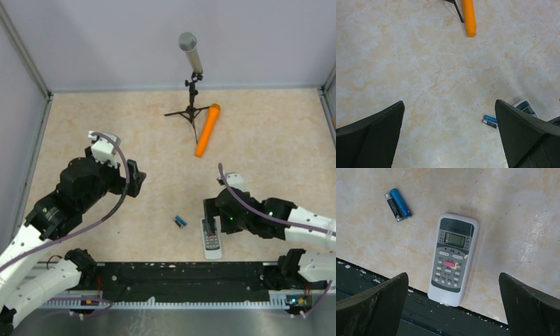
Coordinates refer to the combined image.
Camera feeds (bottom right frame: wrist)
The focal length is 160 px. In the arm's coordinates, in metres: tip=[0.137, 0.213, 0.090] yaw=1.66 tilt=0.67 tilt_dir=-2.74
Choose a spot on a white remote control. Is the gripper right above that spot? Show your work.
White remote control: pixel (452, 260)
Spot straight below the gripper: (465, 258)
Offset right in the picture ~ -0.017 m
Offset up in the picture ~ -0.003 m
Picture right, in the arm's axes = (cos(yaw), sin(yaw)) = (cos(1.66), sin(1.66)) = (-0.089, 0.996)
Picture up, in the arm's axes = (-sin(yaw), cos(yaw)) = (-0.996, -0.089)
Move = offset right * picture right + offset up * picture up = -0.017 * (-0.089, 0.996) + (-0.003) * (-0.996, -0.089) = (0.005, -0.017) m
Goal = tip + move = (0.137, 0.213) + (0.005, -0.017) = (0.142, 0.196) m
Length of the move = sqrt(0.005**2 + (-0.017)**2) = 0.018 m
Lined up (within 0.02 m)? 0.018 < 0.02, so yes
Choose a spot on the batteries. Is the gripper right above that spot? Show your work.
Batteries: pixel (397, 204)
Spot straight below the gripper: (465, 258)
Offset right in the picture ~ -0.098 m
Offset up in the picture ~ 0.071 m
Picture right, in the arm's axes = (cos(yaw), sin(yaw)) = (cos(1.66), sin(1.66)) = (-0.089, 0.996)
Picture up, in the arm's axes = (-sin(yaw), cos(yaw)) = (-0.996, -0.089)
Move = offset right * picture right + offset up * picture up = -0.098 * (-0.089, 0.996) + 0.071 * (-0.996, -0.089) = (-0.062, -0.104) m
Goal = tip + move = (0.137, 0.213) + (-0.062, -0.104) = (0.075, 0.109) m
Length of the move = sqrt((-0.062)**2 + (-0.104)**2) = 0.121 m
Lined up (within 0.02 m)? 0.121 >= 0.02, so no
